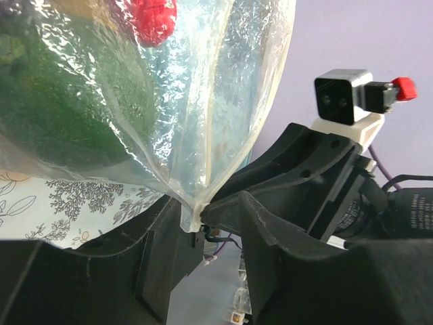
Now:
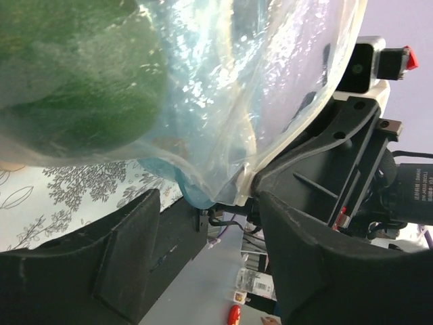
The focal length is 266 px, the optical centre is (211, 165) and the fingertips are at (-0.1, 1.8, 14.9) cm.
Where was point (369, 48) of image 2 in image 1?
[347, 84]
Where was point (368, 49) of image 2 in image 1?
[347, 85]
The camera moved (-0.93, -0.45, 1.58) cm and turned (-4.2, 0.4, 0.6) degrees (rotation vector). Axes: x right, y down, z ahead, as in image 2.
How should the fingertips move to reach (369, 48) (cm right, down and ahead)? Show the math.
Match in image 1: (347, 84)
Lens distortion: small
With the camera's turn undone = (347, 84) rotated by (4.2, -0.4, -0.6) degrees = (347, 61)
Parallax in x = 347 - 369 = -22 px
Pixels from centre = 347 - 211 = 136 px
Depth = (focal length * move right - pixels from centre * move ahead) / parallax = (266 * (-0.93) - 136 * 1.58) / (-22) = (-247.38 - 214.88) / (-22) = -462.26 / (-22) = 21.0 cm
Right of the camera ~ 12.7 cm
Down from the camera ~ -9.3 cm
Offset = (right, down, depth) - fingertips = (12.7, -9.3, 21.0) - (-0.1, 1.8, 14.9) = (12.8, -11.1, 6.1) cm
Would the fingertips close on that exact spot? no
